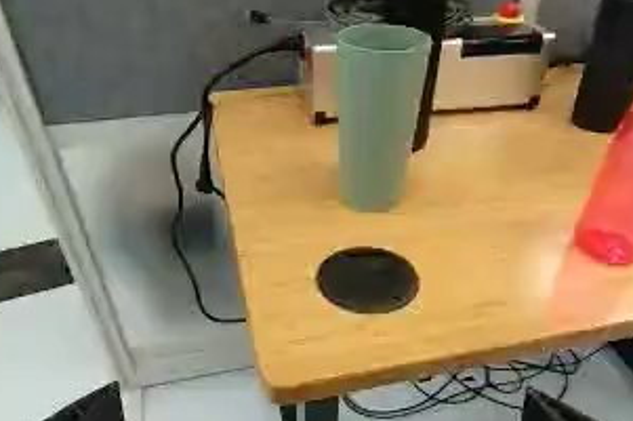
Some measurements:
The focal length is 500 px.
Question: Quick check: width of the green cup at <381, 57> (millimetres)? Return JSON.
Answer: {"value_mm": 72}

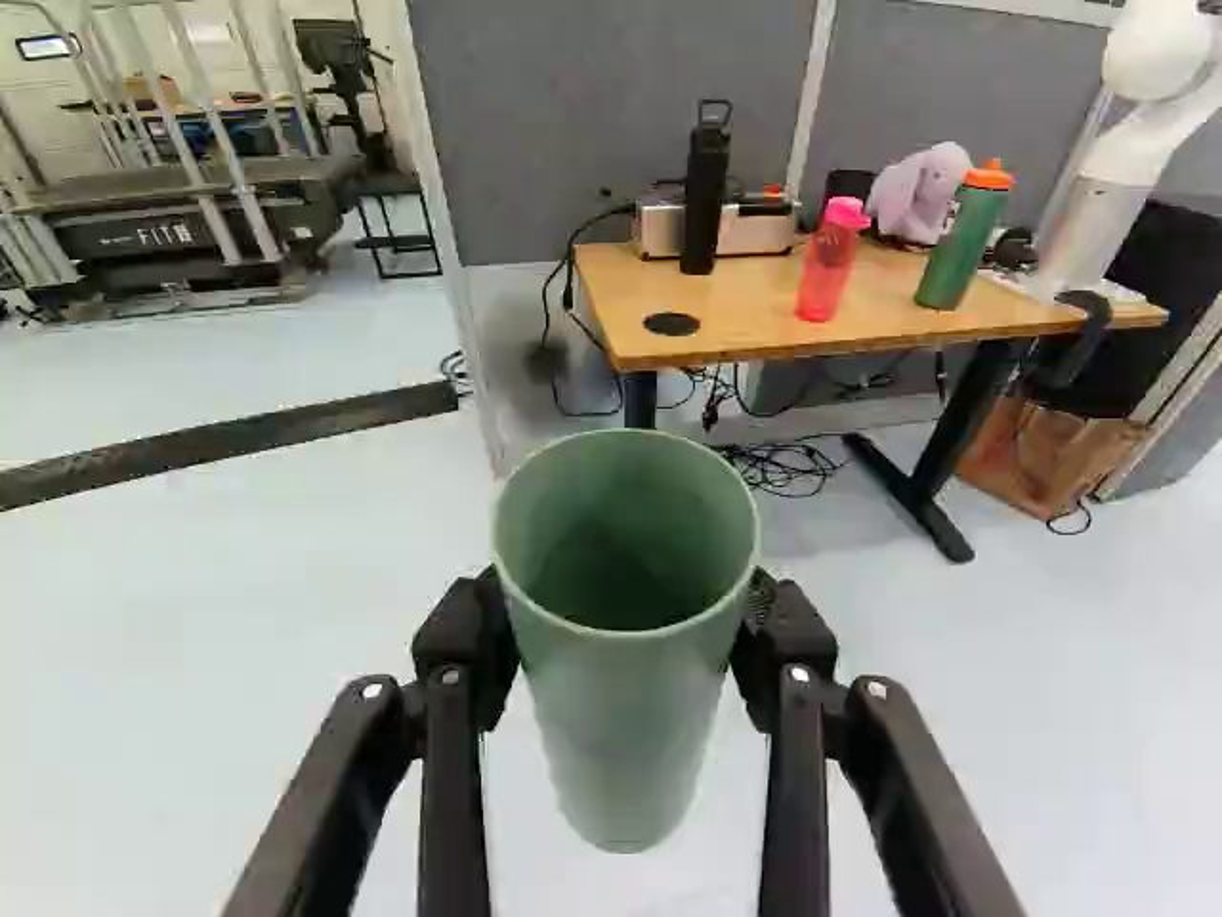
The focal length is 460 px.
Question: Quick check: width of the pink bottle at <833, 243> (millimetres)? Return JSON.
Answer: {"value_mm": 69}

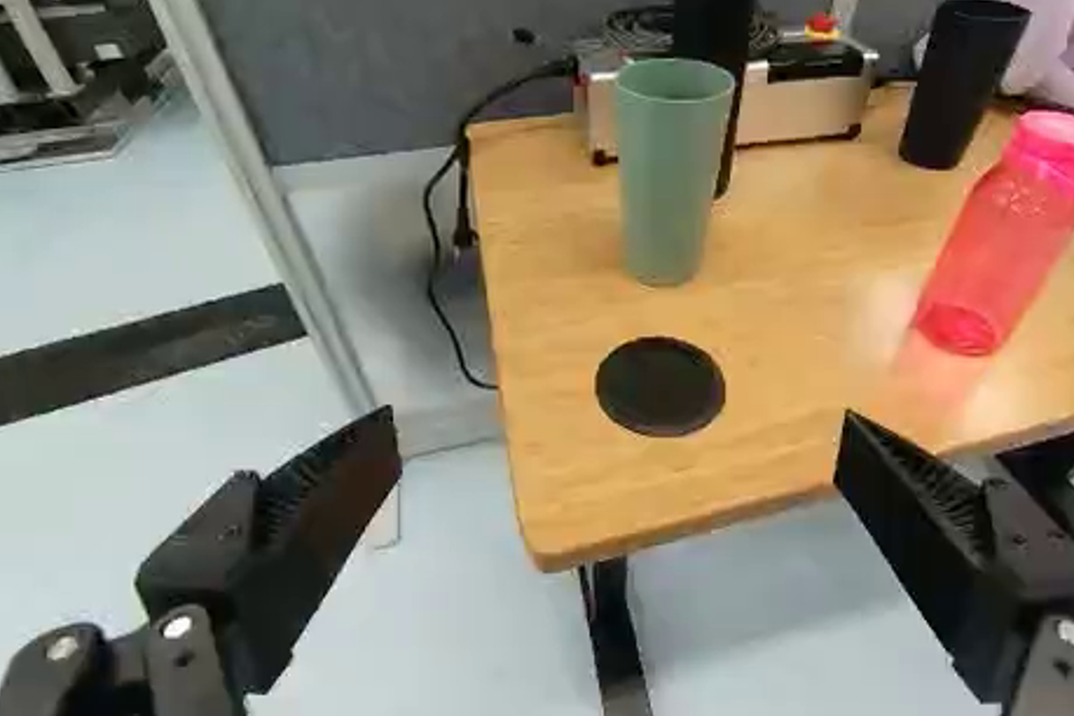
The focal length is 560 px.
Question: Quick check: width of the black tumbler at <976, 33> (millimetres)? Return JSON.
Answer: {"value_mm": 76}

